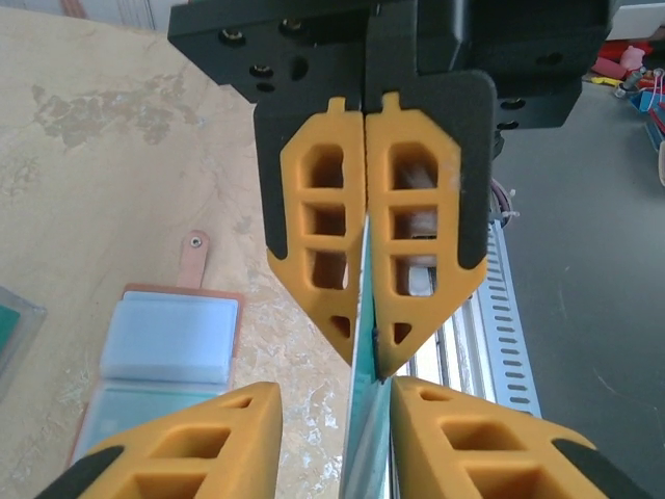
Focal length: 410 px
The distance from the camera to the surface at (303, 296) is 10.0 centimetres.
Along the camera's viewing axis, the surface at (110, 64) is 51.6 centimetres out.
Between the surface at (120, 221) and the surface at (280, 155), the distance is 35.6 centimetres.
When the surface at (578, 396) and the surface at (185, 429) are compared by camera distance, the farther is the surface at (578, 396).
